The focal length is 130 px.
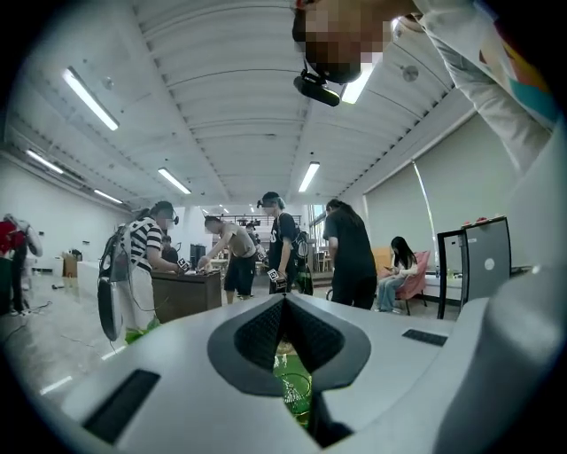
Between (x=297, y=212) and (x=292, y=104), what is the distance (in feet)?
11.640

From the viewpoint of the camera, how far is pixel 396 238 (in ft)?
5.619

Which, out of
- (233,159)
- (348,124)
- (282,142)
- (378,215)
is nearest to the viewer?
(348,124)

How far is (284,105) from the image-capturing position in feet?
4.822

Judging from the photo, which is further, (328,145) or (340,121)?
(328,145)

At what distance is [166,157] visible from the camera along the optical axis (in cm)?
207.3

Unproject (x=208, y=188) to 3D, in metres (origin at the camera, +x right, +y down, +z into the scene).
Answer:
(-2.190, -1.204, 3.581)

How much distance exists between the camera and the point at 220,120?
5.199ft

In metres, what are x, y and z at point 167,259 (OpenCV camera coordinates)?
(-2.250, 0.593, 2.122)

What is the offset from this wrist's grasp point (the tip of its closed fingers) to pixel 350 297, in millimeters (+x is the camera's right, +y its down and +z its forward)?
(510, 472, 792)

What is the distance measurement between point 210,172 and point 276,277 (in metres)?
2.826

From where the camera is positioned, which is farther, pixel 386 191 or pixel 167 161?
pixel 386 191

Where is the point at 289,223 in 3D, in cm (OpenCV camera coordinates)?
(6.1, -5.9, 128.3)

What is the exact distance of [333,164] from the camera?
281.6 centimetres

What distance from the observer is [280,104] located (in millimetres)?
1441

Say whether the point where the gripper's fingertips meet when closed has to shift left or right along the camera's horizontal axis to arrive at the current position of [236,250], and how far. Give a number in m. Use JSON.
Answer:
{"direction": "left", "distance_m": 0.672}

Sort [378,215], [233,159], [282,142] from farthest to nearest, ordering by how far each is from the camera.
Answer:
[378,215]
[233,159]
[282,142]

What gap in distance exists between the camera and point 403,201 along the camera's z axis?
2.322 metres

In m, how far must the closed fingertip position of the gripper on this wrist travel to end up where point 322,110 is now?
2.157

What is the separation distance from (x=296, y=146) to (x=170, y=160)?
8.738ft

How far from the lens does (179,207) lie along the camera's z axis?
4006mm

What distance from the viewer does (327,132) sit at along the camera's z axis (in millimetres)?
1925

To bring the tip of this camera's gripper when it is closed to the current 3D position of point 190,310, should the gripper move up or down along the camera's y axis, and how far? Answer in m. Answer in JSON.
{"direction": "down", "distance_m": 0.819}

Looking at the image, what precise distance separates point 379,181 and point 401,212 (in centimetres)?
88.6

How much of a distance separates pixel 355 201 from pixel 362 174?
0.889 m

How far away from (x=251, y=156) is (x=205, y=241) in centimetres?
399.0

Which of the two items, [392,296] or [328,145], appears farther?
[328,145]
